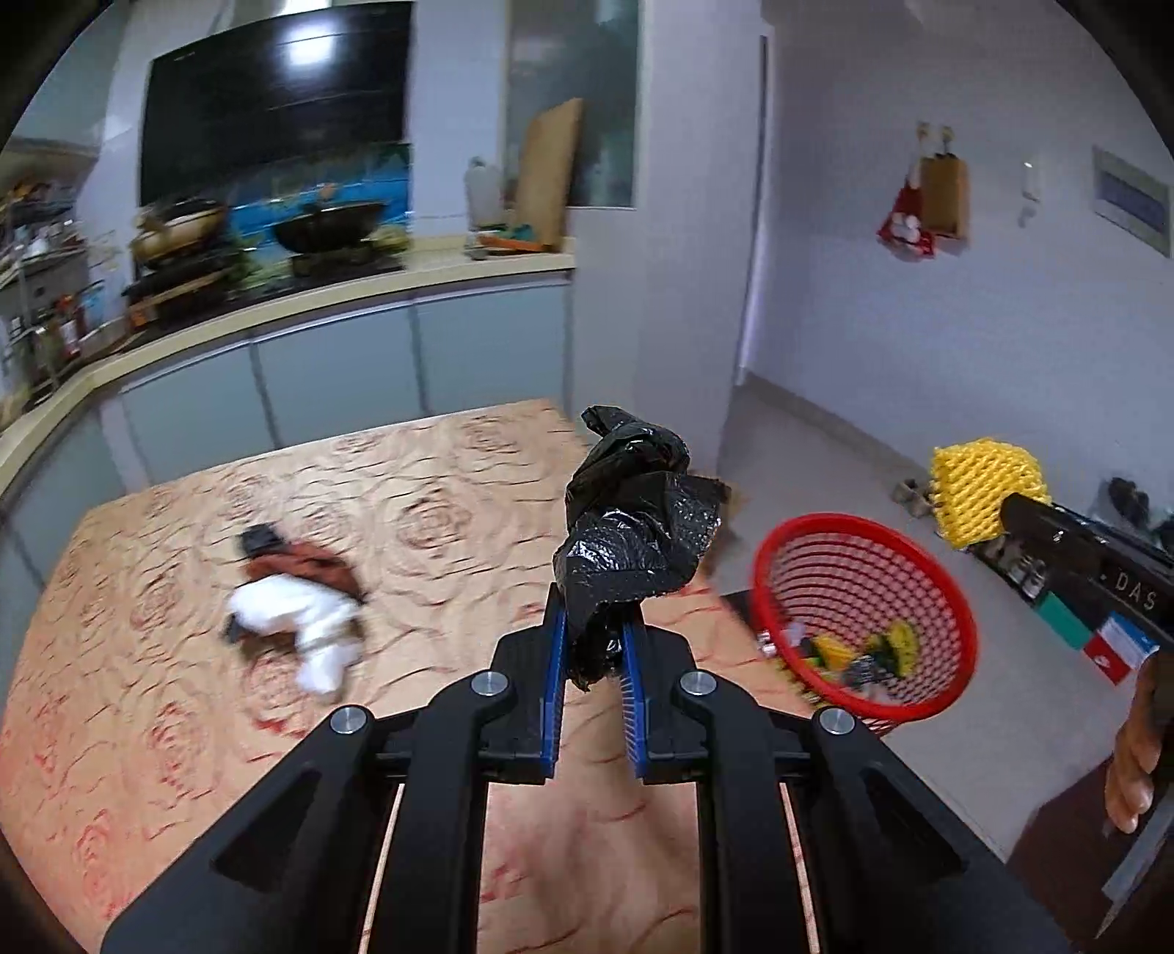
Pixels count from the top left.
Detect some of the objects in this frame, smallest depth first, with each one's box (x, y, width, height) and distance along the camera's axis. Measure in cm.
1. white plastic bag: [229, 575, 131, 120], 20.9 cm
2. brown cloth: [245, 542, 121, 61], 23.5 cm
3. red plastic basket: [751, 514, 226, 219], 37.9 cm
4. black wok: [273, 201, 113, 53], 76.7 cm
5. wooden cutting board: [514, 98, 69, 152], 87.6 cm
6. red bag: [878, 127, 58, 131], 123.4 cm

